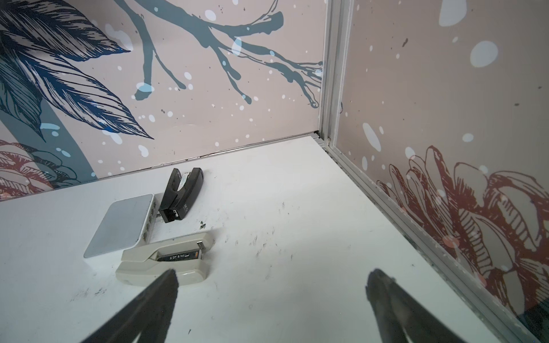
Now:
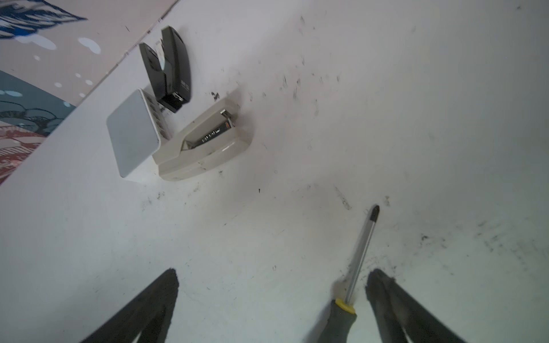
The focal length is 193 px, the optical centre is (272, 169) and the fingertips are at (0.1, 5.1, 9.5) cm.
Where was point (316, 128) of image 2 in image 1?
[262, 290]
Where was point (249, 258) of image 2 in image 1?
out of view
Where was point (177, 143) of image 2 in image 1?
[149, 250]
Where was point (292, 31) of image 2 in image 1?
[274, 207]
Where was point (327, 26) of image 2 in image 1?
[297, 216]
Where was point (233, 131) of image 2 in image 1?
[197, 262]
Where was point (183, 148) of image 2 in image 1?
[151, 257]
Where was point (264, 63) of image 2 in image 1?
[248, 219]
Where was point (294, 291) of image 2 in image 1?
out of view
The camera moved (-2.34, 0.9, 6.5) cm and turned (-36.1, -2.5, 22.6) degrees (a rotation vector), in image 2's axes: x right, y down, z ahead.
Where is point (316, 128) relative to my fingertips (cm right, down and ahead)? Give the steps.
Match in image 1: (262, 290)
Lens distortion: small, but non-square pixels can throw off triangulation
Estimated depth ≈ 19.1 cm
Right of the camera ≈ 4.3 cm
Down from the camera ≈ -3.8 cm
Offset = (right, down, depth) - fingertips = (4.3, -3.8, 19.1) - (0.1, 5.1, 9.5) = (4.2, -8.9, 9.6) cm
Between the fingers? no
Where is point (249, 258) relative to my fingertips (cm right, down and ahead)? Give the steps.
Match in image 1: out of view, so can't triangulate
Estimated depth ≈ 18.5 cm
Right of the camera ≈ -2.2 cm
Down from the camera ≈ 8.0 cm
Offset = (right, down, depth) - fingertips = (-2.2, 8.0, 18.5) - (0.1, 5.1, 9.5) = (-2.3, 2.9, 9.0) cm
Between the fingers? no
